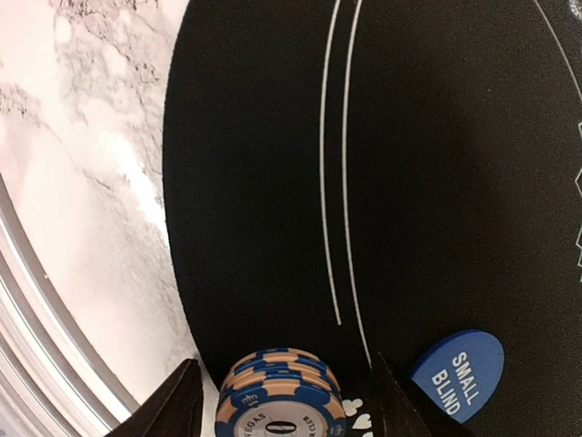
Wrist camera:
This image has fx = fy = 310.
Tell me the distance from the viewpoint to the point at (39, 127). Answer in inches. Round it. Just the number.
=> 3
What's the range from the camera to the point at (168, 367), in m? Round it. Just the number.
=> 0.09
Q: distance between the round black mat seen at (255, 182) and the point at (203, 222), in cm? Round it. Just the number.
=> 2
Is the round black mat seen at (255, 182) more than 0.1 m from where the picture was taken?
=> No.
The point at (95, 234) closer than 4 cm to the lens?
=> No.
